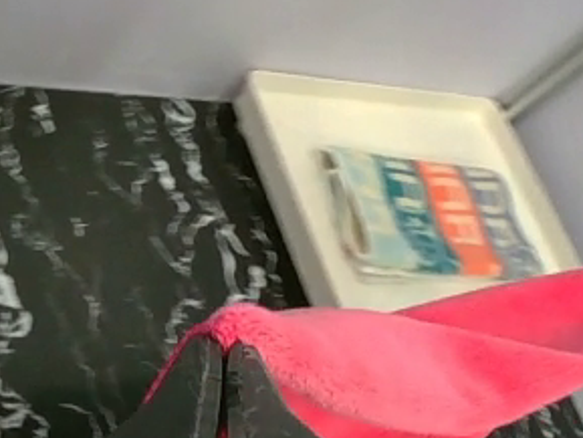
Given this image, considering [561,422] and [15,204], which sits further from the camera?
[561,422]

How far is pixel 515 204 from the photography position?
88.5 cm

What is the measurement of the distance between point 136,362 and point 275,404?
18.56 inches

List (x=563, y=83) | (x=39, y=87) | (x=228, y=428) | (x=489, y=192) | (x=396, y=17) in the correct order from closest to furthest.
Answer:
1. (x=228, y=428)
2. (x=39, y=87)
3. (x=396, y=17)
4. (x=489, y=192)
5. (x=563, y=83)

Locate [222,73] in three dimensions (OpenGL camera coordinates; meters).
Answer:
(-0.063, 0.130, -0.718)

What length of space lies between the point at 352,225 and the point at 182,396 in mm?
603

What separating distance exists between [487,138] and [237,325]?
81.5cm

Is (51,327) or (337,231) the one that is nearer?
(51,327)

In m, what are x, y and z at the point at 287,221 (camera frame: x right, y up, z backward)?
(-0.004, -0.002, -0.688)

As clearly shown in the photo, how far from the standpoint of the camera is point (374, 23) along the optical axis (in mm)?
735

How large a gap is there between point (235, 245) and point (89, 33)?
0.683 ft

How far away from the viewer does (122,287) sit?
58.3 cm

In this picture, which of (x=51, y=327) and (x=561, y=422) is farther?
(x=561, y=422)

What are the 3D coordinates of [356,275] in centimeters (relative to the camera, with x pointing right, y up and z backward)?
(5.5, -5.0, -68.7)

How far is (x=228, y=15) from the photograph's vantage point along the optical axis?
648 millimetres

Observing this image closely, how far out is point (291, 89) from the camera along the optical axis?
0.76 meters

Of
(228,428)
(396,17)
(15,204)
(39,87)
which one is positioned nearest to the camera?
(228,428)

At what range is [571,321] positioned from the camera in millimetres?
284

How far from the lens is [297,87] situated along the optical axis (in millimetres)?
758

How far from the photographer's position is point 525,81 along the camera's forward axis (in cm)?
94.2

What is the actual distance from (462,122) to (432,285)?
0.816 feet

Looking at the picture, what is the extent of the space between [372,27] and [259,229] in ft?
0.70

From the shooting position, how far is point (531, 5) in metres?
0.80
